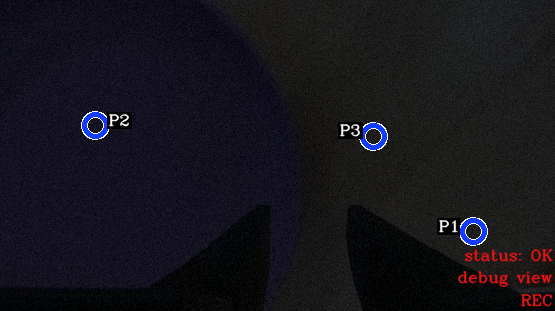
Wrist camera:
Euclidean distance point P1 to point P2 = 19.4 cm
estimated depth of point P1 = 16.6 cm
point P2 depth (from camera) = 17.8 cm
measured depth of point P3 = 16.6 cm
